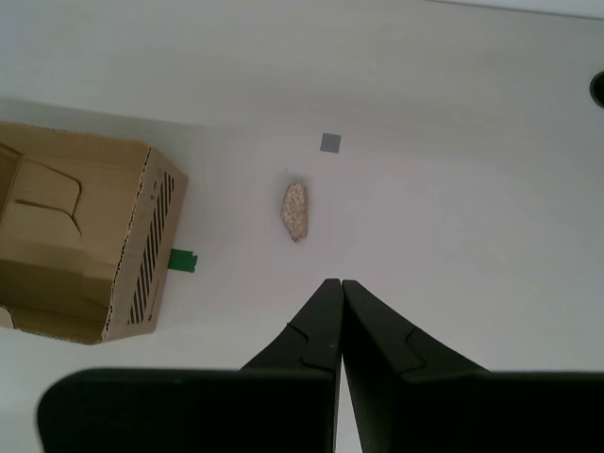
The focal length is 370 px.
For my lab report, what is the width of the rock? roughly 3.4 cm
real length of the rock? roughly 7.4 cm
